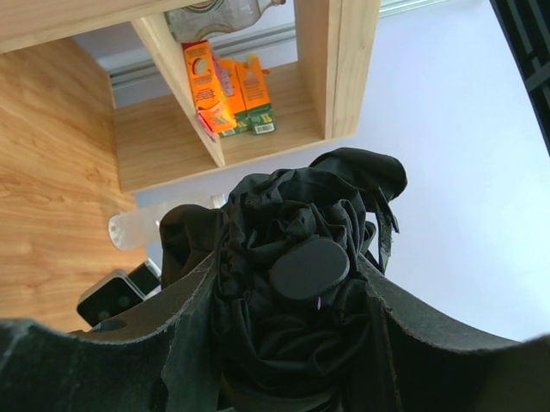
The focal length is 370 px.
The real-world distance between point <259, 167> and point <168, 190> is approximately 213 millimeters.
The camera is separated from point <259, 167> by 855 millimeters.
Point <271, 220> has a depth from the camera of 133 millimeters.
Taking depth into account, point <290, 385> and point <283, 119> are 678 millimeters apart.
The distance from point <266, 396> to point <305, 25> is 595 millimeters.
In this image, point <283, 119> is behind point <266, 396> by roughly 639 millimeters.
